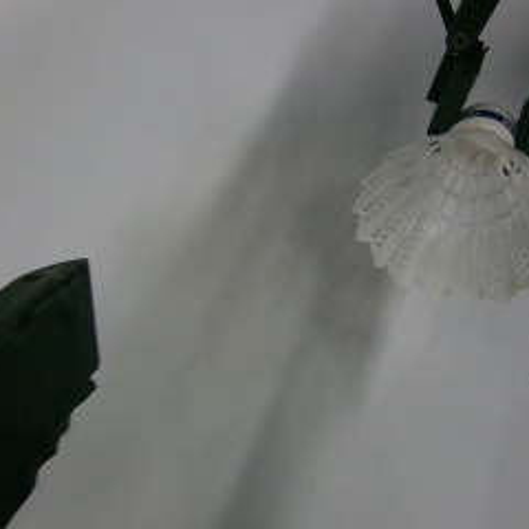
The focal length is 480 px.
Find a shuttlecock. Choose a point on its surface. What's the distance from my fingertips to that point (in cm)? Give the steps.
Where the fingertips would meet: pixel (314, 296), depth ≈ 11.4 cm
Shuttlecock: pixel (463, 225), depth ≈ 17.0 cm
Ahead = object depth - fingertip depth = 17.0 - 11.4 = 5.6 cm
Right of the fingertips ≈ 5.8 cm
Down from the fingertips ≈ -2.1 cm
Total distance = sqrt(ahead^2 + right^2 + down^2) = sqrt(5.6^2 + 5.8^2 + (-2.1)^2) = 8.3 cm
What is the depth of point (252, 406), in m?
0.218
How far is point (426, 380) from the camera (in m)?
0.225
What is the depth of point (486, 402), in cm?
22.2
